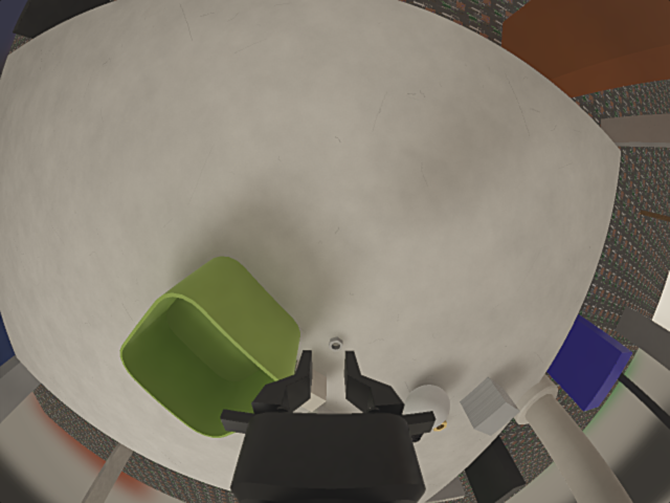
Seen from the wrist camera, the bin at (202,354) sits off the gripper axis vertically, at 3.4 in down.
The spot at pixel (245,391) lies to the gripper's left.
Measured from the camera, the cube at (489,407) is 9.5 in away.
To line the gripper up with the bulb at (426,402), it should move 4.0 in right and 4.8 in down.
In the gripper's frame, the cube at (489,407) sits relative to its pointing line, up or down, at 6.0 in down.
